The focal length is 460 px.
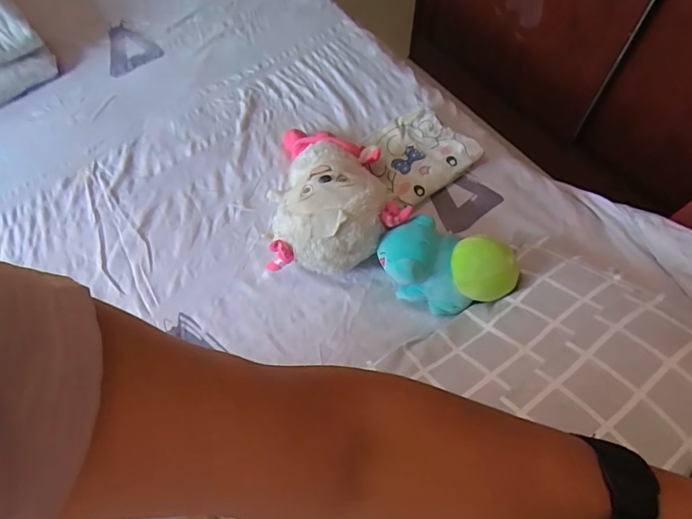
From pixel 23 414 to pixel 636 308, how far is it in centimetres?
72.0

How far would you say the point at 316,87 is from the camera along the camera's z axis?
1.042m

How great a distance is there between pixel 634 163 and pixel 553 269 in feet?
2.673

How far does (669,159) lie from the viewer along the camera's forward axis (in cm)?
124.3

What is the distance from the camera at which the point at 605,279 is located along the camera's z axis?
0.704m

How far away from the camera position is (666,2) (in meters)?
1.061

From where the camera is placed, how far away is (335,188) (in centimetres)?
77.3

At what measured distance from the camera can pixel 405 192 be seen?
891 mm

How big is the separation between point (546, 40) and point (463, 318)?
1095 mm

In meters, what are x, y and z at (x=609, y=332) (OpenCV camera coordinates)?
(0.360, 0.100, 0.632)

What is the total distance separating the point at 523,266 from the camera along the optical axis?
78.6cm

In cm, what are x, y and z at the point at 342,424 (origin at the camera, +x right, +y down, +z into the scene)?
(-0.2, 8.3, 23.3)

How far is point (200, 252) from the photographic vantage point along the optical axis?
85.5 centimetres

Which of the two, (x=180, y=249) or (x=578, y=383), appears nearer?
(x=578, y=383)

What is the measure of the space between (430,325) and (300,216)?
28.5 cm

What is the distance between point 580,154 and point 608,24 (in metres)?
0.365

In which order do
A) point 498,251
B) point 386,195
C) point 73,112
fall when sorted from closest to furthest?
point 498,251 < point 386,195 < point 73,112

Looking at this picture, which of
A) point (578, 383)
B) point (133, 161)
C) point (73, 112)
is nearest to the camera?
point (578, 383)

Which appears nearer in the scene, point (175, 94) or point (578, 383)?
point (578, 383)

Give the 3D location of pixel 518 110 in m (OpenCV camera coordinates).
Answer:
(0.599, -0.519, 1.611)

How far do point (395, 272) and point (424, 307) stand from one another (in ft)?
0.279

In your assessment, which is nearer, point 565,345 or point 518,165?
point 565,345

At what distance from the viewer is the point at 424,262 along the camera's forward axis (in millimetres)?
755
